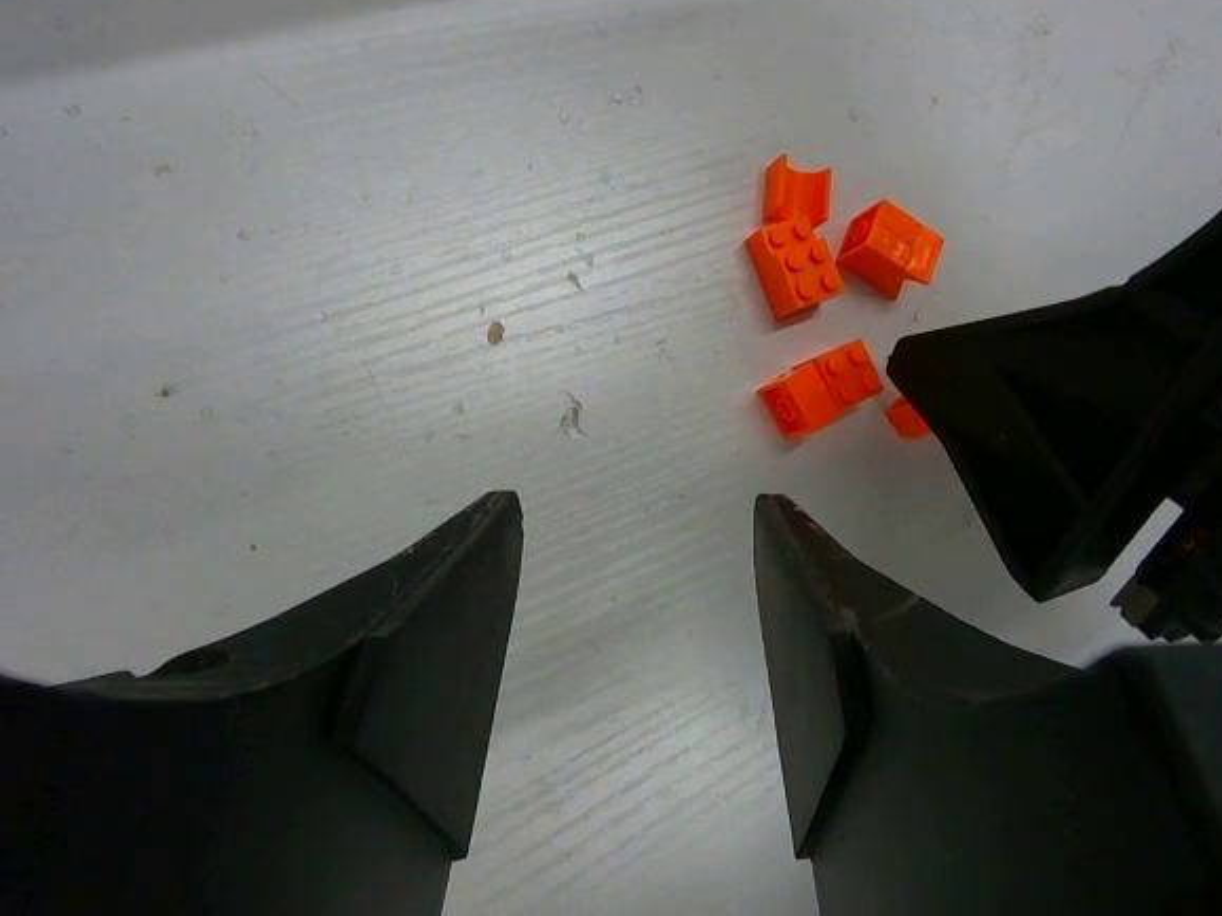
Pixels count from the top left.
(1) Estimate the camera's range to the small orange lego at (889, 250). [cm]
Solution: 22.6 cm.
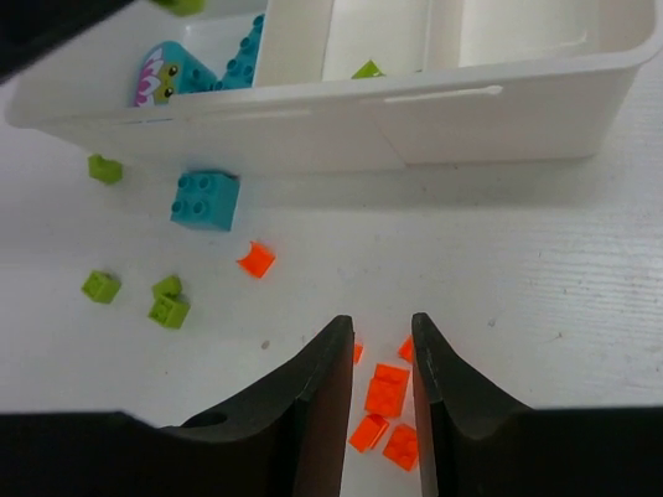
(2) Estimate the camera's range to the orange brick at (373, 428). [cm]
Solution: 23.6 cm.
